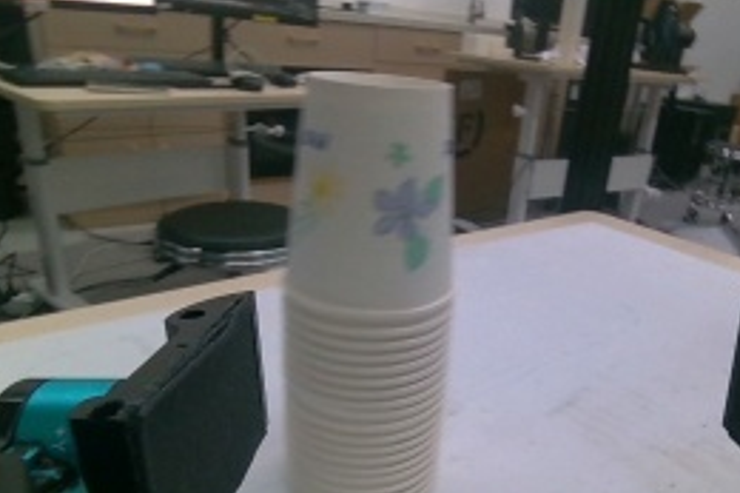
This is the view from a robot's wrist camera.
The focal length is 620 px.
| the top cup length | 8 cm |
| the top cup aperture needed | 6 cm |
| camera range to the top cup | 22 cm |
